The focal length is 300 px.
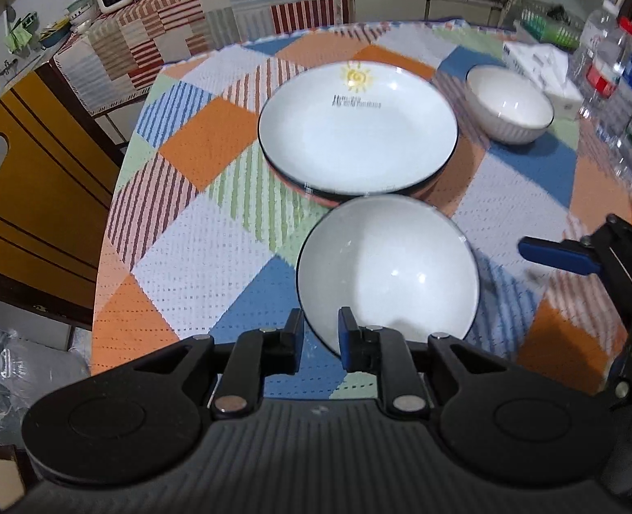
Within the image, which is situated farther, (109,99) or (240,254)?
(109,99)

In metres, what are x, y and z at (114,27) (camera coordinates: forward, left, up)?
(0.778, 0.849, 0.942)

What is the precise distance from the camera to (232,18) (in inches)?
35.92

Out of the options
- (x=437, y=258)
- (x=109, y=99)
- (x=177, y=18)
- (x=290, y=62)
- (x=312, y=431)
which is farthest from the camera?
(x=109, y=99)

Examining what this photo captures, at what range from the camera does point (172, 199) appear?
32.5cm

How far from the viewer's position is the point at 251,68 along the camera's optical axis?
41.6cm

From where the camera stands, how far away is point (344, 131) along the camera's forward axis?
308 millimetres

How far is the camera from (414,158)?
27.9 cm

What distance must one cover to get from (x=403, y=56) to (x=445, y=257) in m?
0.38

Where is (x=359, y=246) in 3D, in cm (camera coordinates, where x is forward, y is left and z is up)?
(21.8, -3.1, 0.8)

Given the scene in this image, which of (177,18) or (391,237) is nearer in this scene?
(391,237)

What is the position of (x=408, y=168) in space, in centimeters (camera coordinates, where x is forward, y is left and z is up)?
(27.4, -8.9, 8.4)

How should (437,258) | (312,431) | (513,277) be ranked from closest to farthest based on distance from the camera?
1. (312,431)
2. (437,258)
3. (513,277)

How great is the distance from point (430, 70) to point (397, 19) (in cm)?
96.4

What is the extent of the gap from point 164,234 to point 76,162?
1.165 ft

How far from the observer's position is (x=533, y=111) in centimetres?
28.0

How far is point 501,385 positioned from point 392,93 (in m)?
0.34

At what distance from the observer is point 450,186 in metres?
0.29

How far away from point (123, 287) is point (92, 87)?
1.40m

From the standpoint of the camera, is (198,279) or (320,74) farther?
(320,74)

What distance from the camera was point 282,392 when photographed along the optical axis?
235 millimetres

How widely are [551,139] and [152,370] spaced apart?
0.48 m

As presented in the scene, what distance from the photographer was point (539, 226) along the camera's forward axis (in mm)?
264
